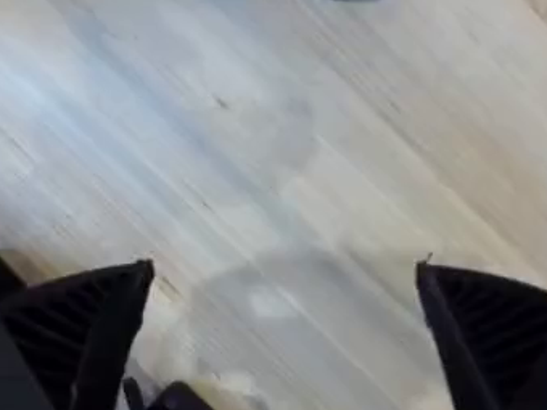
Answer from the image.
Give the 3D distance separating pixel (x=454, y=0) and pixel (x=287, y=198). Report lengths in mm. 193 mm
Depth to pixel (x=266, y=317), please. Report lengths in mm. 439 mm
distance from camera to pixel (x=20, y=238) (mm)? 440 mm
